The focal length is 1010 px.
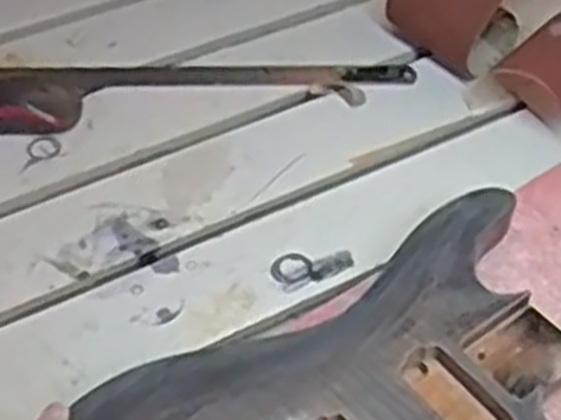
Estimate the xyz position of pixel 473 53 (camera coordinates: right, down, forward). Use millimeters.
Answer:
(182, -147, 935)

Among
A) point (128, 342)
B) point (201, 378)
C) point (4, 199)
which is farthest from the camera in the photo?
point (4, 199)

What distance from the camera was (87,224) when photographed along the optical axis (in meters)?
0.82

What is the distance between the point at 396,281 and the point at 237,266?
0.14m

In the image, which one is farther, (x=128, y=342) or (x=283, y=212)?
(x=283, y=212)

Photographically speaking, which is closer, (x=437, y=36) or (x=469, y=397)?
(x=469, y=397)

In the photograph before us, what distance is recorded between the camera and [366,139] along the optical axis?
35.04 inches

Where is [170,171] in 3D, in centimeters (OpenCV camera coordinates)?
(-9.3, -3.3, 86.1)

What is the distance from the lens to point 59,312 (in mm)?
769

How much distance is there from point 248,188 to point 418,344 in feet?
0.76

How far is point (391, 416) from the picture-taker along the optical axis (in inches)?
25.56

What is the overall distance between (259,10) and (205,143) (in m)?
0.18

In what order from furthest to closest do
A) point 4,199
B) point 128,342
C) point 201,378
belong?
point 4,199
point 128,342
point 201,378

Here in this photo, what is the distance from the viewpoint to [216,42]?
0.97 m

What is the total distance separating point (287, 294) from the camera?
2.556 feet

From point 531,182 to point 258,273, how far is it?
247 mm

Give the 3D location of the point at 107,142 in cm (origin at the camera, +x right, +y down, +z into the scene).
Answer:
(-14.9, -5.8, 87.9)

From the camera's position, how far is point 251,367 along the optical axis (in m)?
0.67

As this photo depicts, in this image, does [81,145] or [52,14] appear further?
[52,14]

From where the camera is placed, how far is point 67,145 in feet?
2.87

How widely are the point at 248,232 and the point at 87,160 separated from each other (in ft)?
0.52

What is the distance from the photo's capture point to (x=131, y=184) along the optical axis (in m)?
0.85

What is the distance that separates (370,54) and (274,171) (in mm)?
176
